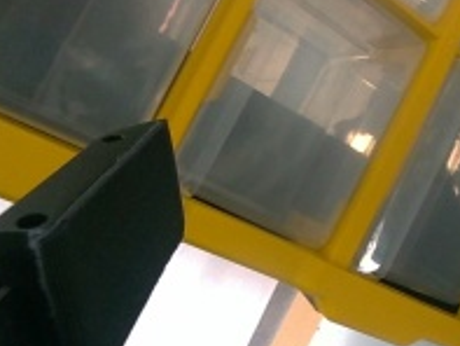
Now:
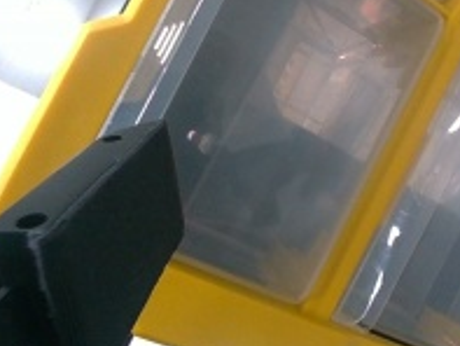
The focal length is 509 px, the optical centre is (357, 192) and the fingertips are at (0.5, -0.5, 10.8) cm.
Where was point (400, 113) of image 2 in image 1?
out of view
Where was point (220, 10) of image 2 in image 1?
out of view
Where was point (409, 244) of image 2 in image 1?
[233, 123]
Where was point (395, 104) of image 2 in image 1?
out of view
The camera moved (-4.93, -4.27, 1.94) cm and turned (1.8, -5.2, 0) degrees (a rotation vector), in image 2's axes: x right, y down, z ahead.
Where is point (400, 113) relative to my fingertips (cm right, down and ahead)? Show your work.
In image 1: out of view, so can't triangulate
Estimated depth ≈ 18.4 cm
Right of the camera = (x − centre x) × depth ÷ focal length = (400 − 357) × 18.4 ÷ 509 = 1.6 cm
Down from the camera = (y − centre y) × depth ÷ focal length = (113 − 192) × 18.4 ÷ 509 = -2.9 cm
From the fingertips = (right, down, depth) − fingertips = (1.6, -2.9, 18.4) − (0.5, -0.5, 10.8) = (1.1, -2.4, 7.6) cm
If I closed now, would that point be between the fingertips? no
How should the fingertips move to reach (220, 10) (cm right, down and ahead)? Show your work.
In image 1: out of view, so can't triangulate
Estimated depth ≈ 15.4 cm
Right of the camera = (x − centre x) × depth ÷ focal length = (220 − 357) × 15.4 ÷ 509 = -4.1 cm
Down from the camera = (y − centre y) × depth ÷ focal length = (10 − 192) × 15.4 ÷ 509 = -5.5 cm
From the fingertips = (right, down, depth) − fingertips = (-4.1, -5.5, 15.4) − (0.5, -0.5, 10.8) = (-4.6, -5.0, 4.6) cm
If I closed now, would that point be between the fingertips? no
